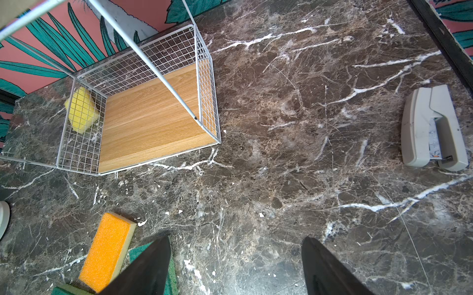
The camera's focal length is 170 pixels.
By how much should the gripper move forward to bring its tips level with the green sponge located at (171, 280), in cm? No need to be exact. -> 9 centimeters
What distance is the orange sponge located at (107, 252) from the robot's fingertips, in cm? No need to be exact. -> 34 centimeters
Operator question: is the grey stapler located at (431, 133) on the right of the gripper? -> yes
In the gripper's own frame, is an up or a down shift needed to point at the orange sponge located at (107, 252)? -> down
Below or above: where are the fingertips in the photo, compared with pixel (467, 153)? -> below
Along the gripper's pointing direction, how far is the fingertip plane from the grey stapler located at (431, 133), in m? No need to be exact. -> 0.14 meters
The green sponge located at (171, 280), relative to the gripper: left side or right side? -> left
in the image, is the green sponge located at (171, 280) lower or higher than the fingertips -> lower
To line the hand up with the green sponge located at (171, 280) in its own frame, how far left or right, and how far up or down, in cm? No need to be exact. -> left 10 centimeters, then down 21 centimeters
